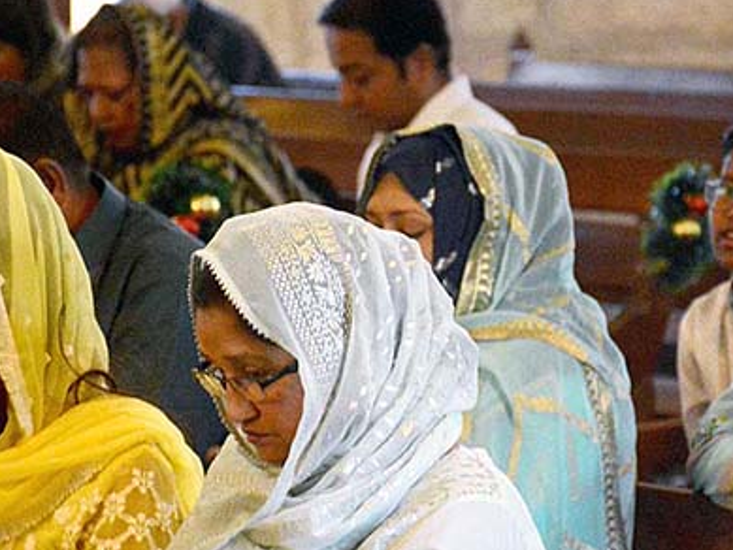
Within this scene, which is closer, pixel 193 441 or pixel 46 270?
pixel 46 270

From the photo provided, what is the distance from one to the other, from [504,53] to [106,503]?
835cm

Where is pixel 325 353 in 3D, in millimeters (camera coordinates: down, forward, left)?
(82, 2328, 43)

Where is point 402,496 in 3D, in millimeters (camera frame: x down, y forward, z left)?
(234, 2358, -38)

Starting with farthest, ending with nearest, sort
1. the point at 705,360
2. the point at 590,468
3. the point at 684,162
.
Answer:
1. the point at 684,162
2. the point at 705,360
3. the point at 590,468

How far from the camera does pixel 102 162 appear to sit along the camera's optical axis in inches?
194

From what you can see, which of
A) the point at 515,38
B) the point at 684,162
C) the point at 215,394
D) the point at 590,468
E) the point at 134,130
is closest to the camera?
the point at 215,394

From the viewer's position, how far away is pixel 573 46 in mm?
10749

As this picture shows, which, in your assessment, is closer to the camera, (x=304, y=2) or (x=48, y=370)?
(x=48, y=370)

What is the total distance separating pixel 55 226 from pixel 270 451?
59 cm

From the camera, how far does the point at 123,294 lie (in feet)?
11.9

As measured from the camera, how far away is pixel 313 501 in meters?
2.32

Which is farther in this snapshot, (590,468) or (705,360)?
(705,360)

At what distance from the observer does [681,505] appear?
127 inches

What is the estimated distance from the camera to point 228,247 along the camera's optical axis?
93.5 inches

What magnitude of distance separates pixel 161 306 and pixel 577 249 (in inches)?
95.3

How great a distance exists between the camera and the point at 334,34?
212 inches

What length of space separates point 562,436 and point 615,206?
315 centimetres

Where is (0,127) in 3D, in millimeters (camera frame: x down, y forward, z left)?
(-241, 3669, 595)

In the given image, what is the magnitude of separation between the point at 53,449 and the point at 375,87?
2.79 meters

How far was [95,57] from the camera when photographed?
4.77 metres

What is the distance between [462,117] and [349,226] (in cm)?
270

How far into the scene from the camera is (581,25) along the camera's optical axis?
10.7 m
